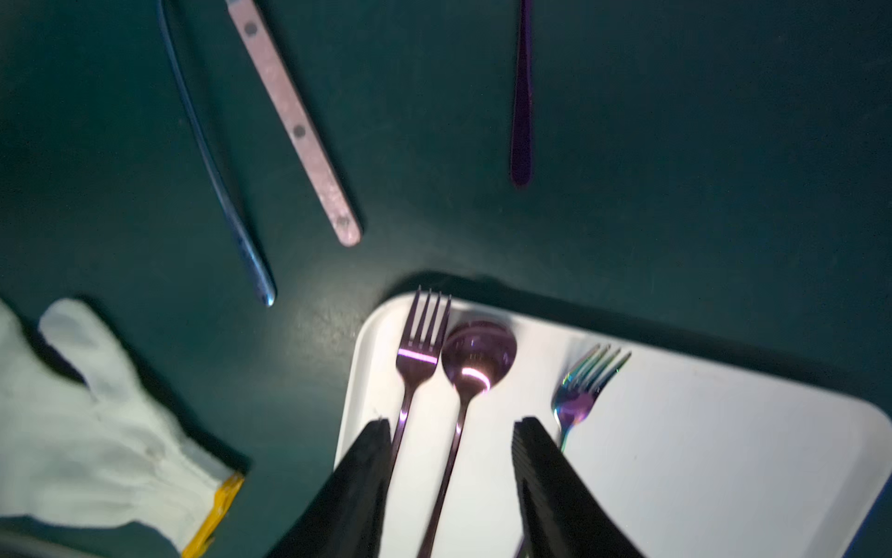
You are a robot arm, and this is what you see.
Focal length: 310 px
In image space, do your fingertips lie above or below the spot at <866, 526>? Above
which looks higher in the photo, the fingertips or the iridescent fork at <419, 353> The iridescent fork at <419, 353>
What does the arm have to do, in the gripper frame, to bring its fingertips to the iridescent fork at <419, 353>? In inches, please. Left 0.8 inches / down 1.3 inches / forward 3.1 inches
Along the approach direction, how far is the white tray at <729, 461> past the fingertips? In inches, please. About 2.5 inches
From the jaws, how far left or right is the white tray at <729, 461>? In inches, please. Right 6.8 inches
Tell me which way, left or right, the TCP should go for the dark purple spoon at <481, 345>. Right
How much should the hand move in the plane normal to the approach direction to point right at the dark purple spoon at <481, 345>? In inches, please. Right 0.6 inches / down 0.8 inches
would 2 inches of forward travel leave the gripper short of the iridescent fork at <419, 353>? Yep
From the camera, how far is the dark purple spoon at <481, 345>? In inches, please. About 6.6 inches
